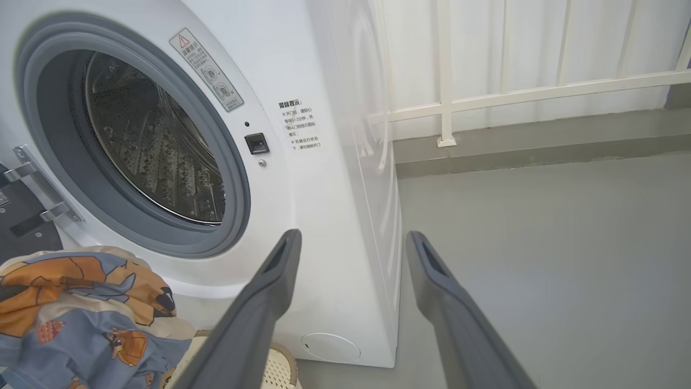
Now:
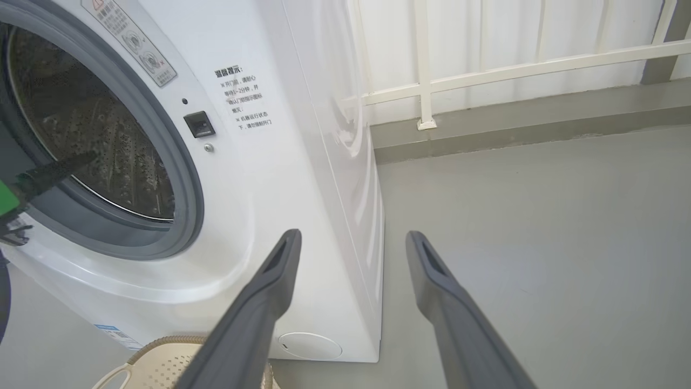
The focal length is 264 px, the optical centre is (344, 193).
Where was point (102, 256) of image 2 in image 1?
[150, 252]
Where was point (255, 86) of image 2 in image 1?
[310, 116]
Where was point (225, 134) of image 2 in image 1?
[279, 153]
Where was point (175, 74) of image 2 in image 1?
[242, 102]
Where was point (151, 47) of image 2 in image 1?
[225, 79]
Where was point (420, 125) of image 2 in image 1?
[440, 142]
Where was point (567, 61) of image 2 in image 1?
[588, 85]
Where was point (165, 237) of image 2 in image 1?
[210, 238]
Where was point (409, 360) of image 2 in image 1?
[424, 368]
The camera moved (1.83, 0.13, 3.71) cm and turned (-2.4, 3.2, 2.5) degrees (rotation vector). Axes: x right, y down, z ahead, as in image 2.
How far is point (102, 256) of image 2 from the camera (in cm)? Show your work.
In image 1: (150, 252)
Lens distortion: too large to triangulate
Depth ≈ 37.4 cm
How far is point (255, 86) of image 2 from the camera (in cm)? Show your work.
In image 1: (310, 116)
Lens distortion: small
Corrected for the turn = (310, 116) rotated by (2.4, -3.2, -2.5) degrees = (291, 105)
Parallax in x = 291 - 255 = 36 px
Pixels from centre = 291 - 344 = -53 px
Depth = (focal length · move right - pixels from centre · move ahead) / parallax = (264 · 1.83 - (-53) · 3.71) / 36 = (483.12 - (-196.63)) / 36 = 679.75 / 36 = 18.9 cm
